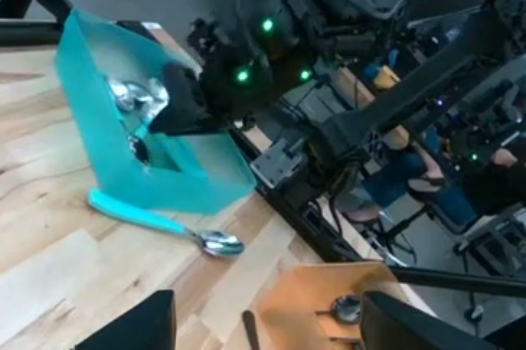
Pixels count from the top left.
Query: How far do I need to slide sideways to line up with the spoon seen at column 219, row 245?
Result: Left: 2.0 centimetres
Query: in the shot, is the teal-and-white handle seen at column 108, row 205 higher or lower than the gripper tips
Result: Higher
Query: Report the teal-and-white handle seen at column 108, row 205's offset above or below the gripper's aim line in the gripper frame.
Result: Down: 7.8 centimetres
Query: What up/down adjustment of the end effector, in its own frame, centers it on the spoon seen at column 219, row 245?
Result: Down: 14.5 centimetres
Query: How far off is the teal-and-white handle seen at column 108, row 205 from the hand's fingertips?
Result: 37.5 centimetres
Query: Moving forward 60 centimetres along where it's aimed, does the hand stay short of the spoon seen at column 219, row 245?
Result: No
